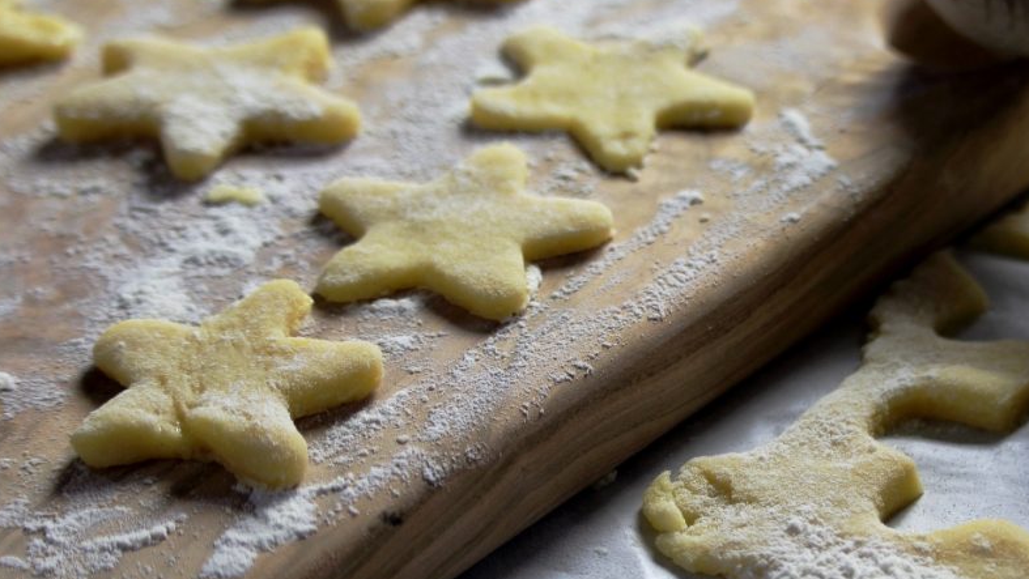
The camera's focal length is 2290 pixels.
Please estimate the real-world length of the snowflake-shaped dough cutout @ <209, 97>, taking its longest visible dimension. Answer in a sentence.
The true length of the snowflake-shaped dough cutout @ <209, 97>, not its pixel size, is 7.0 cm.
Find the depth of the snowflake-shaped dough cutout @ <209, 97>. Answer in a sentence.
Relative to the camera, the snowflake-shaped dough cutout @ <209, 97> sits at a depth of 54.4 cm.
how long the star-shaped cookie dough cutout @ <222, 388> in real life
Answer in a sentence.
From one end to the other, the star-shaped cookie dough cutout @ <222, 388> is roughly 6.1 cm.
